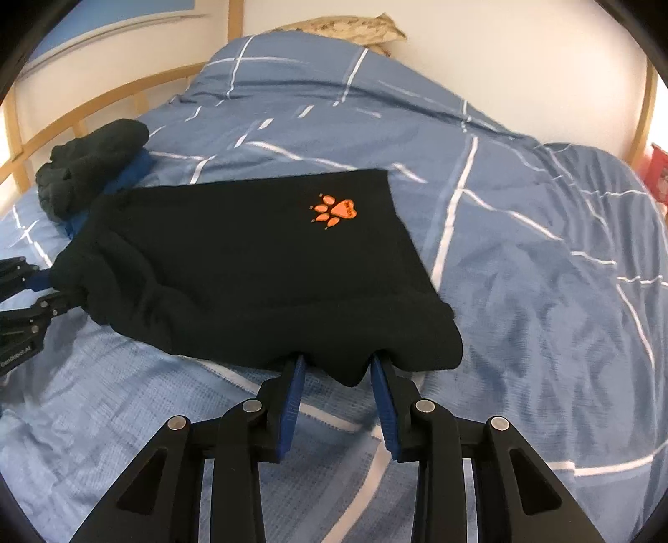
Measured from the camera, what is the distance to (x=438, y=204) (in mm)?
261

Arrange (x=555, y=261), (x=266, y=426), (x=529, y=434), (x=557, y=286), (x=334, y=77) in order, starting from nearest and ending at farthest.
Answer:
(x=266, y=426) < (x=529, y=434) < (x=557, y=286) < (x=555, y=261) < (x=334, y=77)

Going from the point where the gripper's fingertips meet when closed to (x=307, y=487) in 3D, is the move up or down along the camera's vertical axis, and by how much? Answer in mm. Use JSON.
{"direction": "down", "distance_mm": 61}

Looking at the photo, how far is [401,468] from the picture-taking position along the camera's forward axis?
0.10 m

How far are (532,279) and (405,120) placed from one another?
0.31 metres

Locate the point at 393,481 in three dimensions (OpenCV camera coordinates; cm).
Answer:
(2.8, 9.7, 9.9)

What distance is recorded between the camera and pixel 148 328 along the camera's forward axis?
0.460 feet

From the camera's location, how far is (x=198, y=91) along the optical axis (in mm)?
552

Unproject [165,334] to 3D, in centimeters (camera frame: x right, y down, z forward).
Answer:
(-11.2, 3.1, 13.9)

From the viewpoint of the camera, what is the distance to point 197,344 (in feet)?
0.45

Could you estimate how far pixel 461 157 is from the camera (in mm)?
320

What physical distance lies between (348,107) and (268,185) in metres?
0.38

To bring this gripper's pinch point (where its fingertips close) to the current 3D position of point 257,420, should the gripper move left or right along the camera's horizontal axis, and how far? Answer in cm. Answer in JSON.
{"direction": "left", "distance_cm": 2.6}

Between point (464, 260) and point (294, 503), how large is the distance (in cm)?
22.5

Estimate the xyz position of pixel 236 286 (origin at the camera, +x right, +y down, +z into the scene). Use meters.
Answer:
(-0.068, 0.000, 0.167)

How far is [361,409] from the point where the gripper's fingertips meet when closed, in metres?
0.03

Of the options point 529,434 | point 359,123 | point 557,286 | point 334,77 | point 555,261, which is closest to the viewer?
point 529,434

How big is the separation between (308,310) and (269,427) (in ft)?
0.26

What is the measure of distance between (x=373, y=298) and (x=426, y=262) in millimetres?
80

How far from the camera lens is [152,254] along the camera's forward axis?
0.564 feet

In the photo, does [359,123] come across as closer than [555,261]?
No

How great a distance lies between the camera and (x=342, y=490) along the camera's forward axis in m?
0.10

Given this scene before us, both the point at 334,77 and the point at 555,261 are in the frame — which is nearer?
the point at 555,261

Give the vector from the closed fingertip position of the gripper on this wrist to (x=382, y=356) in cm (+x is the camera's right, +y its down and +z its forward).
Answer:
(2.0, -0.5, -1.6)

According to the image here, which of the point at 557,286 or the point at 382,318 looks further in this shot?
the point at 557,286

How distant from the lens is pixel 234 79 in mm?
518

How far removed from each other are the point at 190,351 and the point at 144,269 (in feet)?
0.28
